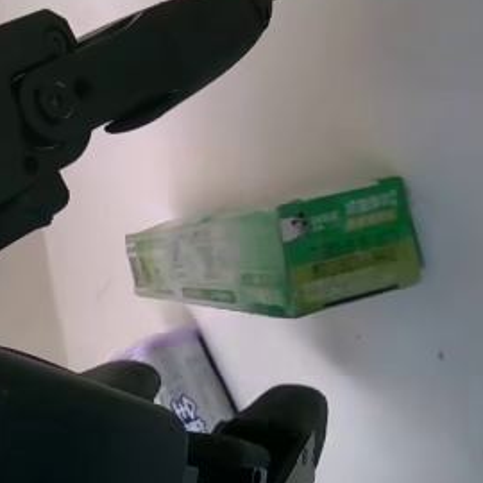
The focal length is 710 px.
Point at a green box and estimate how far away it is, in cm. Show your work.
Location: (297, 258)
Opposite edges: (264, 206), (286, 314)
Apparent size = √((286 - 264)² + (314 - 206)²) = 110 px
Physical size ≈ 2.5 cm
Depth = focal length · physical size / apparent size = 710 · 2.5 / 110 = 16.1 cm
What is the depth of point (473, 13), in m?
0.14
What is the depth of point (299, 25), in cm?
19.1
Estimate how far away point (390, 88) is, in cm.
16.5
